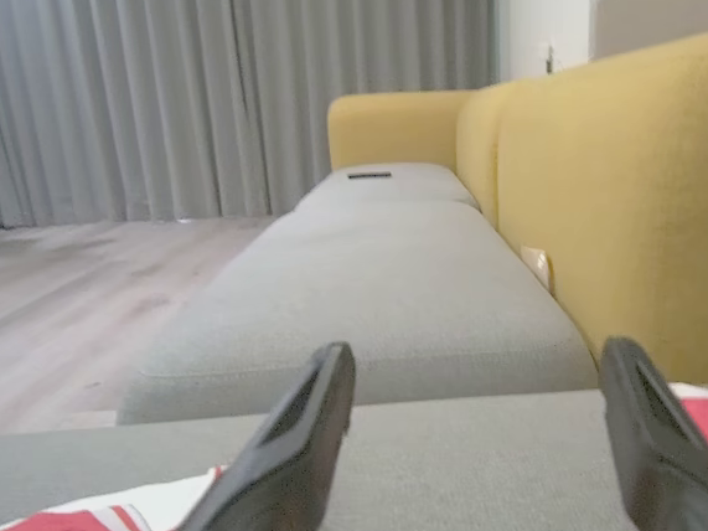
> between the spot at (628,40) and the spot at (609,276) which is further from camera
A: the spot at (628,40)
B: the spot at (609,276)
A
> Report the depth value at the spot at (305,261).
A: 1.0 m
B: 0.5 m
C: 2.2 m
A
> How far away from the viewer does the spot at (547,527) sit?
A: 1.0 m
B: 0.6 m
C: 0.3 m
C
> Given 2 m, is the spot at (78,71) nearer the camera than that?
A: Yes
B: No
B
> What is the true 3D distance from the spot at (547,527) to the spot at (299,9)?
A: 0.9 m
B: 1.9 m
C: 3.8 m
C
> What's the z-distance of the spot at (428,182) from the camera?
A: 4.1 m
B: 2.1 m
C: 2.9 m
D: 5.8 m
B
